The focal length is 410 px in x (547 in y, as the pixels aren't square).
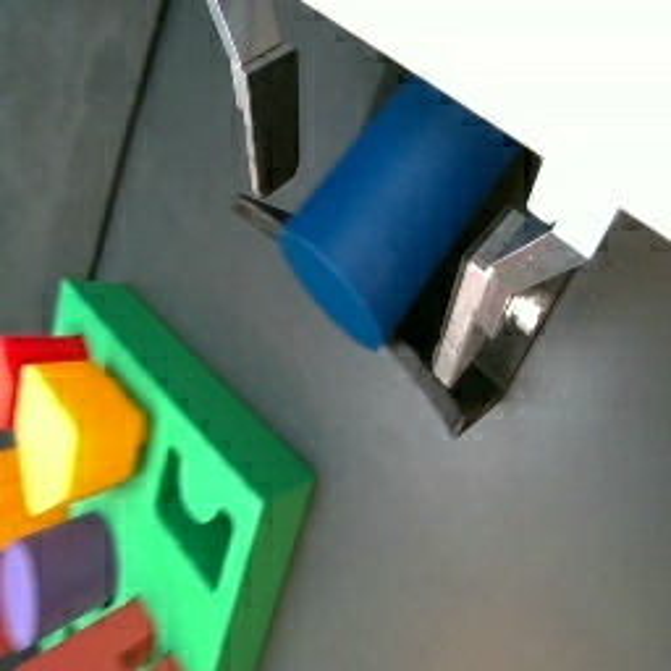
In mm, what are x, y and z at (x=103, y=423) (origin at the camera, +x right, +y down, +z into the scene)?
(-126, 36, 230)

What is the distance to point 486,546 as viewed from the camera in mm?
199

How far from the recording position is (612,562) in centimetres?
17.1

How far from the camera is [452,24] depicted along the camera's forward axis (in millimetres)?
71

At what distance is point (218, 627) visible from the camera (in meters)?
0.228

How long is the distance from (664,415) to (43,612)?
1.087 ft

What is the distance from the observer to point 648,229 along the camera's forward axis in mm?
163

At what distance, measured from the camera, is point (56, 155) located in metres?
0.341

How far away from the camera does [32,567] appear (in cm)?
24.5

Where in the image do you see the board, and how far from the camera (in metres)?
(184, 525), 0.260 metres

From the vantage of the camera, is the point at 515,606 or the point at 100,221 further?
the point at 100,221

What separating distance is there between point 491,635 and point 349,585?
7.9 cm

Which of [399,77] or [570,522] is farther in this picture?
[399,77]

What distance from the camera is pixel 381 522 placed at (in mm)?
229

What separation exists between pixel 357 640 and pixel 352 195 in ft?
0.639

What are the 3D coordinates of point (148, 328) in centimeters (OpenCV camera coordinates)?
(-13.7, -0.5, 31.2)

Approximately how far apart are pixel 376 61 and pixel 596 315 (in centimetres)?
15.0

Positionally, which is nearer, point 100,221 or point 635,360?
point 635,360
